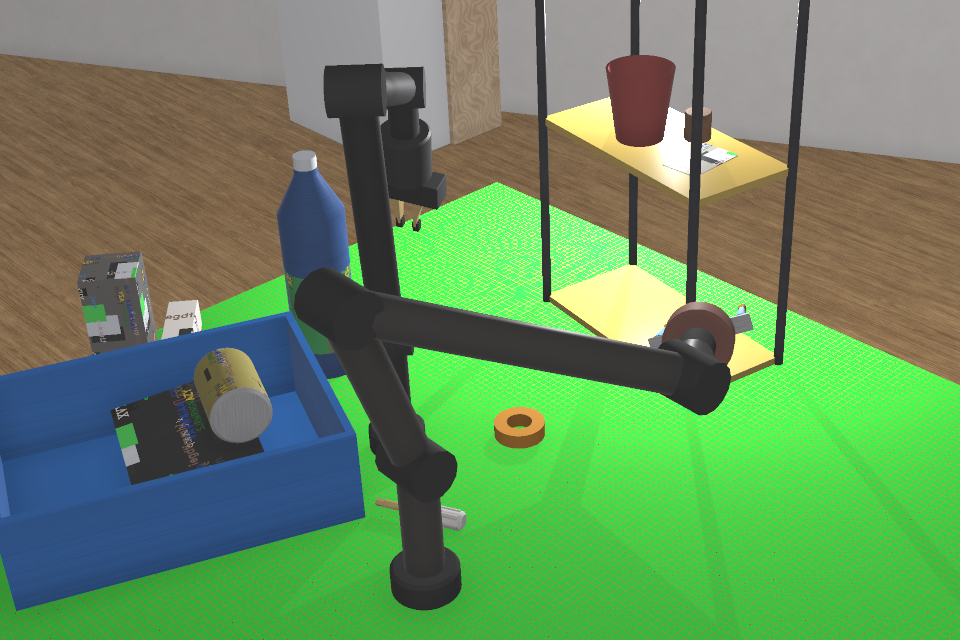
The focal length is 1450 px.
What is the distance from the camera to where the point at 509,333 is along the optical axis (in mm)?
1388

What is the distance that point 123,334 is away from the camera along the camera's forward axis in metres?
1.87

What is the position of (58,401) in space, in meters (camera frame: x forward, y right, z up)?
(1.809, -0.527, -0.102)

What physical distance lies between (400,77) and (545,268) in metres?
0.44

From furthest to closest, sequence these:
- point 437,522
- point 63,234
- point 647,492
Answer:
point 63,234 > point 647,492 > point 437,522

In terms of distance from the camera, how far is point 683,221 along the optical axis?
4.13m

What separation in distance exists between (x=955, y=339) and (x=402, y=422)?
2444 millimetres

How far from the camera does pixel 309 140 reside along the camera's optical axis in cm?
473.8

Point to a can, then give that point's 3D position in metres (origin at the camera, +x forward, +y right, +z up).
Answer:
(232, 395), at (1.659, -0.284, -0.087)

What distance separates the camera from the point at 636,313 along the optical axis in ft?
6.71

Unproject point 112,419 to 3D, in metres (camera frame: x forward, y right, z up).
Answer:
(1.849, -0.470, -0.127)

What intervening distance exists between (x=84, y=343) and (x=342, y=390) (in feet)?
6.43

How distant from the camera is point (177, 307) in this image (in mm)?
2054

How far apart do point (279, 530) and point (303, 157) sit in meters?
0.48

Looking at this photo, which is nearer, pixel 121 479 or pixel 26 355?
pixel 121 479

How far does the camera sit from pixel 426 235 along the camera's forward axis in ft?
7.54

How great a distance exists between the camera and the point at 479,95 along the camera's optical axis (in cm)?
464.3

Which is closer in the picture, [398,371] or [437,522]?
[437,522]
